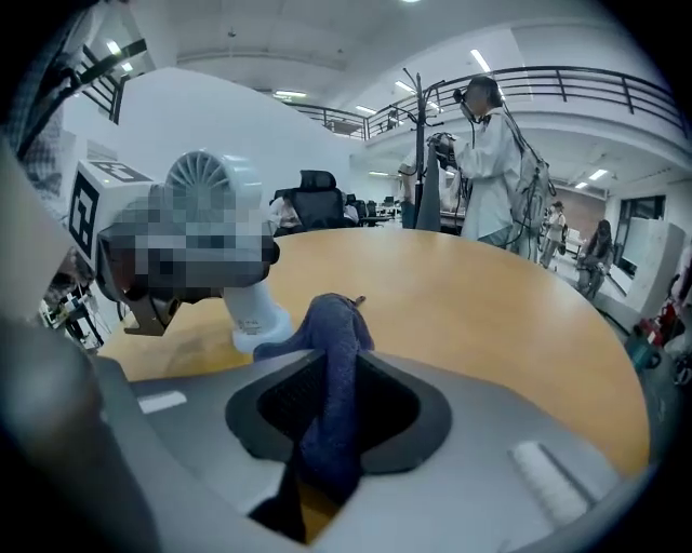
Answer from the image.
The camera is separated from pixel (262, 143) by 6 feet.
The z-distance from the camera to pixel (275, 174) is 7 feet.
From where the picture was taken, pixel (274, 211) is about 7 feet away.
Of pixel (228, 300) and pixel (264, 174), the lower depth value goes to pixel (228, 300).
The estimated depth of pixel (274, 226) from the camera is 7 feet.
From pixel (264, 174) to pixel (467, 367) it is 9 feet.
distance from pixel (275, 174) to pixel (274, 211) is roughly 2 feet
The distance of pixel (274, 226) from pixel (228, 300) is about 7 feet.
